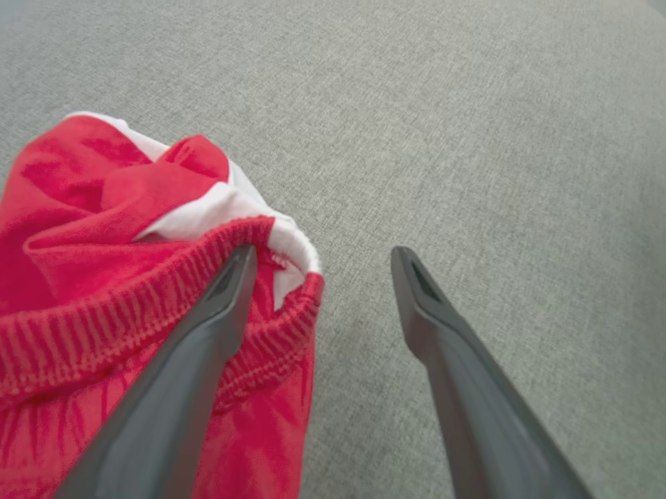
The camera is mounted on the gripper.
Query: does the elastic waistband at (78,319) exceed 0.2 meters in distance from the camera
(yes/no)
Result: No.
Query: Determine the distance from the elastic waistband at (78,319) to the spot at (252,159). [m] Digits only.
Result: 0.096
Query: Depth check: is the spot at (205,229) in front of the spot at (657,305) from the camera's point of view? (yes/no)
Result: Yes.
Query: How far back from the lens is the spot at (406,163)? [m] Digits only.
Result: 0.164
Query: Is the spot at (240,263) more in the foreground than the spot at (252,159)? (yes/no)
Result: Yes.
